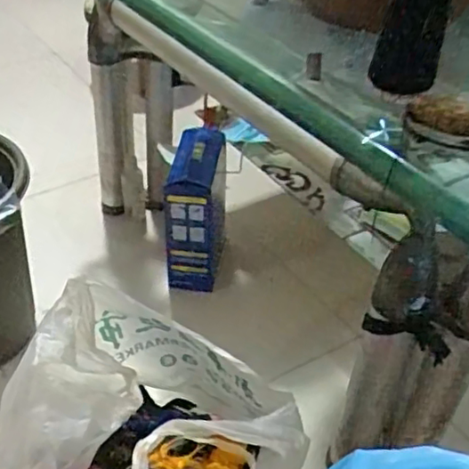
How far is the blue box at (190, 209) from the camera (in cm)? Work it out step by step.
Endpoints: (195, 126), (195, 291)
Actual size ≈ 25.8 cm
Apparent size = 291 − 126 = 165 px
Focal length ≈ 610 px
Distance from the camera = focal length × actual size ÷ apparent size = 610 × 25.8 ÷ 165 = 95.4 cm
